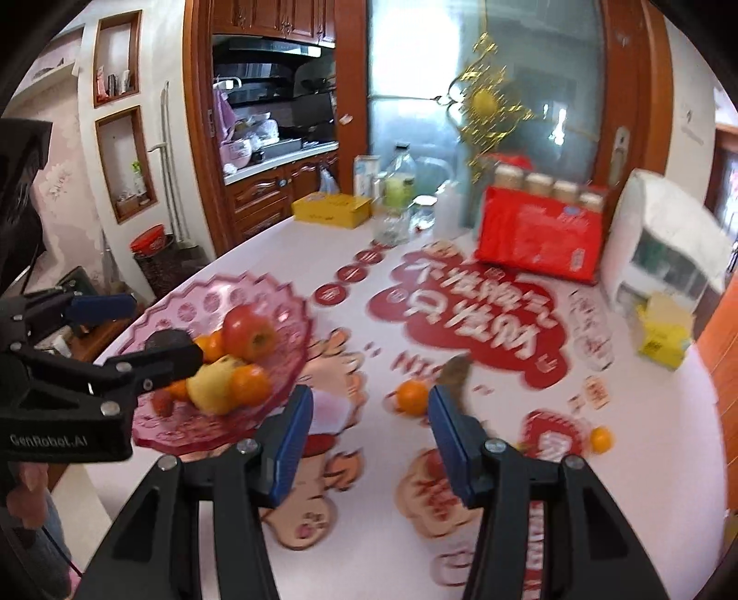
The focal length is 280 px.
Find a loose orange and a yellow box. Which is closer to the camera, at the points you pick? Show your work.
Loose orange: pixel (413, 397), depth: about 27.5 cm
Yellow box: pixel (332, 210), depth: about 64.1 cm
Compare the depths: 27.5 < 64.1
Answer: loose orange
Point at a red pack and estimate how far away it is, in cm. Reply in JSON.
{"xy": [540, 240], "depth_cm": 46.1}
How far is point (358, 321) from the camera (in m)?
0.406
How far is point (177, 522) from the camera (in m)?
0.045
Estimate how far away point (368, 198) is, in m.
0.677
